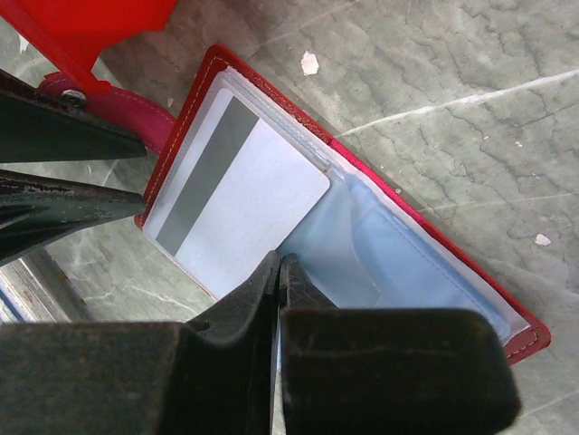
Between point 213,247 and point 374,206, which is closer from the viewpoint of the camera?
point 374,206

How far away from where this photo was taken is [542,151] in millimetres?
106

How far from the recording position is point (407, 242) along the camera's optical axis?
0.421 feet

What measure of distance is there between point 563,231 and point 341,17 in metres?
0.10

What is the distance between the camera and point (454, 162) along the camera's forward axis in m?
0.12

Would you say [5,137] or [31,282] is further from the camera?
[31,282]

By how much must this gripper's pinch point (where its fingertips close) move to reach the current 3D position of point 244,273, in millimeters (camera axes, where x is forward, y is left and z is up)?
(11, 20, -9)

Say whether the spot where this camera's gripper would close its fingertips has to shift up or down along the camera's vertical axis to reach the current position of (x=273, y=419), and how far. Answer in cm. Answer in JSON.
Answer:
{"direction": "down", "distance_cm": 3.3}

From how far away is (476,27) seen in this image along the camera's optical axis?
103mm

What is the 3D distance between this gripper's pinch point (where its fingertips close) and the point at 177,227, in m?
0.06

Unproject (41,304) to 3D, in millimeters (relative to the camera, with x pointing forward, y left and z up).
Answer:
(272, 198, -69)

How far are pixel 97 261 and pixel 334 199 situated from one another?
169mm

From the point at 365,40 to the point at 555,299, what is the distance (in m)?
0.11

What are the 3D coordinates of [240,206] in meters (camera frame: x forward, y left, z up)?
(0.149, 0.023, 0.004)

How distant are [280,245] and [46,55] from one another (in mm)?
100

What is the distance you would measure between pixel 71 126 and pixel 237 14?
0.08 metres

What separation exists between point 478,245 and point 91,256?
21.7 centimetres

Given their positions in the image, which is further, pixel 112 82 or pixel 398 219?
pixel 112 82

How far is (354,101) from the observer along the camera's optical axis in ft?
0.41

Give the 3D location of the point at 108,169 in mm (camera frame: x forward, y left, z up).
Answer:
(190, 101, 24)

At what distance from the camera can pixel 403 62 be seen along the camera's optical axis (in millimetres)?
113

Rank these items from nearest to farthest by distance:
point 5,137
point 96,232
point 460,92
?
point 460,92 < point 5,137 < point 96,232

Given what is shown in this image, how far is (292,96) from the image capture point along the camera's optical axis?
5.23 inches

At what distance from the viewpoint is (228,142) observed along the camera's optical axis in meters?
0.14

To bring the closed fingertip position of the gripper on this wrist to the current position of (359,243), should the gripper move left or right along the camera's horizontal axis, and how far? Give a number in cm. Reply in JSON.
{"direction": "right", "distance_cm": 2.7}

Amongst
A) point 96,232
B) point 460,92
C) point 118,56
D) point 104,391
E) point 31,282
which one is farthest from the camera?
point 31,282

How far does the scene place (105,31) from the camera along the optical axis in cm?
12.1
